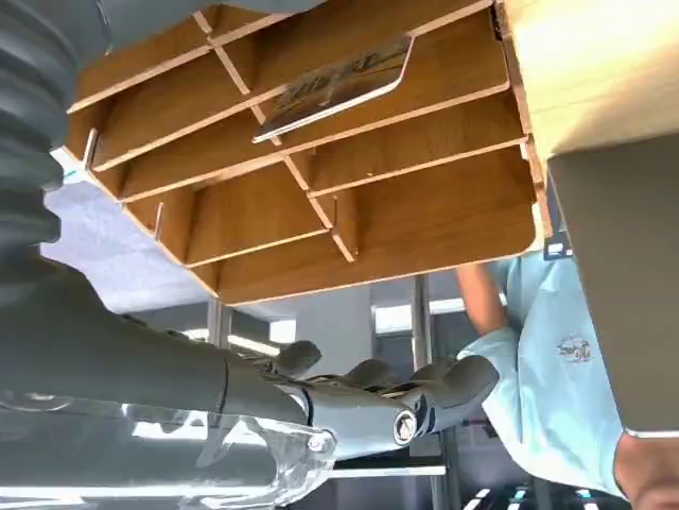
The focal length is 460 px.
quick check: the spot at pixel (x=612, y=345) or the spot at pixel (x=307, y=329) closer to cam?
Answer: In the comparison between the spot at pixel (x=612, y=345) and the spot at pixel (x=307, y=329), the closer to the camera is the spot at pixel (x=612, y=345).
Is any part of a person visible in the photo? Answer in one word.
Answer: Yes
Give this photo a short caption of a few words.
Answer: Robot hand beside a wooden compartment unit
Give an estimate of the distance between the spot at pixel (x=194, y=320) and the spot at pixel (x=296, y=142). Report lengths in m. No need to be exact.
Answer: A string stretched from the spot at pixel (x=194, y=320) to the spot at pixel (x=296, y=142) would measure 3.25 m.
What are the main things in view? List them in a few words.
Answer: Robot hand, wooden compartments, printed card, person in light blue
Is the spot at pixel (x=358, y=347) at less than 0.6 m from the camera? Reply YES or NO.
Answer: NO
